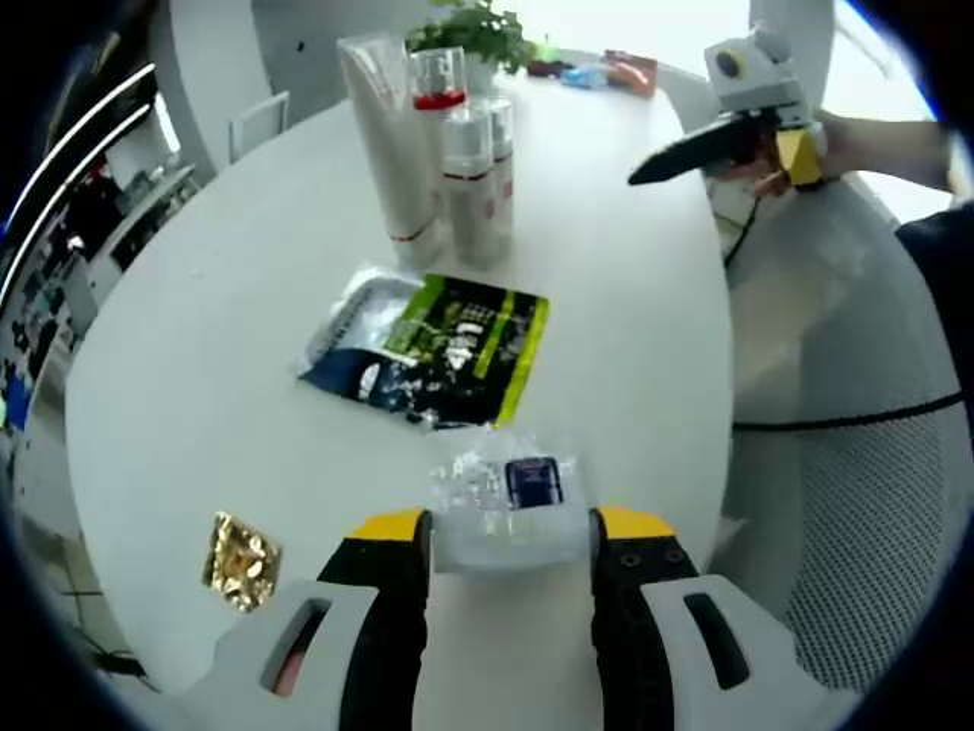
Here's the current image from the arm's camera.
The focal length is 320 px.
The real-world width of the dark blue label is close to 2.2 centimeters.
The z-distance from the camera to the red-capped bottle is 17.1 centimeters.
From the viewpoint of this photo, the dark blue label is 12.4 centimeters away.
The camera is separated from the tall white tube by 15.8 centimeters.
